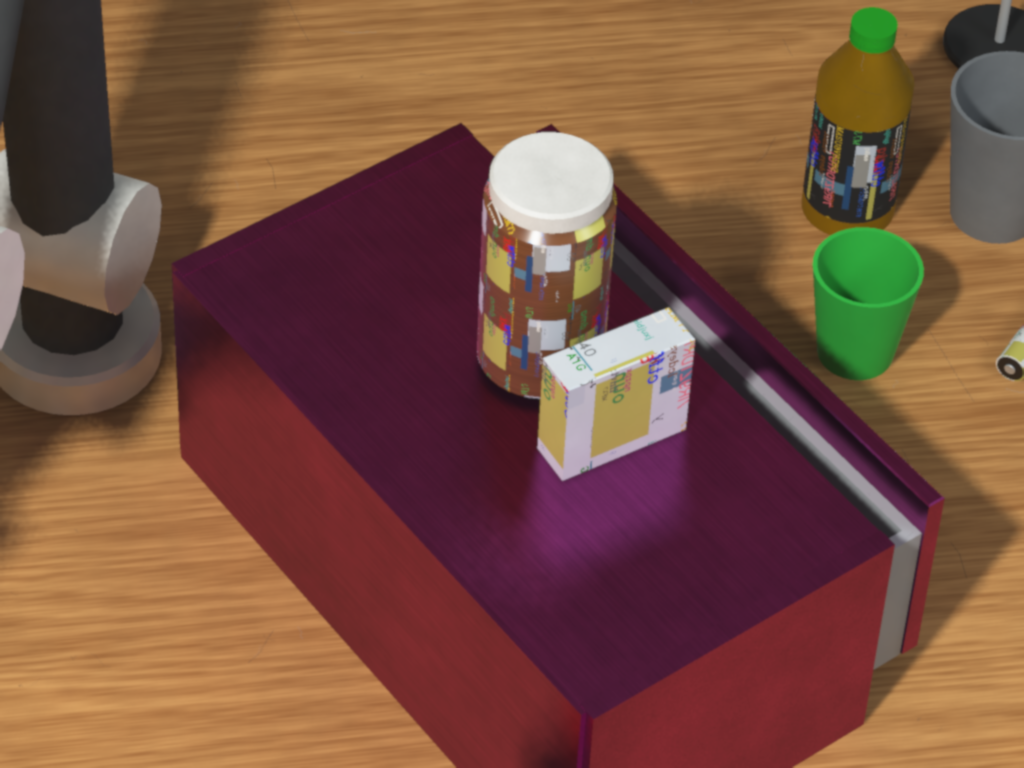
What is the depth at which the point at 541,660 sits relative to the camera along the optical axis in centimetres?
203.6

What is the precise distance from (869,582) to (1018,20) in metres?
0.66

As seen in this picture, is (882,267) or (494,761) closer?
(494,761)

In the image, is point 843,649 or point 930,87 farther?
point 930,87

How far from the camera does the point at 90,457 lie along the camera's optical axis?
2343 mm

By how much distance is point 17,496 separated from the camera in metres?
2.32

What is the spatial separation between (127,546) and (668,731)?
0.40 metres

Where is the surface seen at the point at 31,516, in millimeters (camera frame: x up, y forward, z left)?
(-82, 2309, 297)

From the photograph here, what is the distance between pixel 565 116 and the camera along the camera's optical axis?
256.6 cm

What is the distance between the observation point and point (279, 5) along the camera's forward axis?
8.634 ft

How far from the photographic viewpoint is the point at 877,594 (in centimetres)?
212.6

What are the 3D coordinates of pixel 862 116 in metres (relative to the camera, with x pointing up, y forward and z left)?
(0.173, 2.413, -0.226)

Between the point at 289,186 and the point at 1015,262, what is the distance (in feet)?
1.60

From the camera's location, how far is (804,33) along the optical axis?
8.633 feet

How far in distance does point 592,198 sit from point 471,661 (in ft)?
0.89

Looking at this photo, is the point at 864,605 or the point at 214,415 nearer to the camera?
the point at 864,605

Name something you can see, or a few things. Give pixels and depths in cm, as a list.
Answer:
- box (615,393): 209.1 cm
- bottle (858,128): 242.1 cm

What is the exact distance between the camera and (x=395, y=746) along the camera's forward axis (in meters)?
2.20
